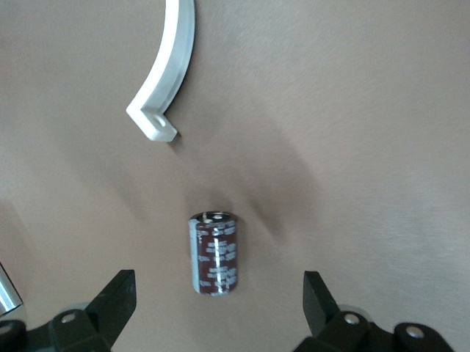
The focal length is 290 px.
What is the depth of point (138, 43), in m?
0.18
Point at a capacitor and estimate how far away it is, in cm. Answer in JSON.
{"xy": [214, 253], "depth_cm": 17.0}
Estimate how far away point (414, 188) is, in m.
0.16
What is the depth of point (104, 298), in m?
0.12
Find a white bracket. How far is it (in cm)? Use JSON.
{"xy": [172, 65], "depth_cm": 16.3}
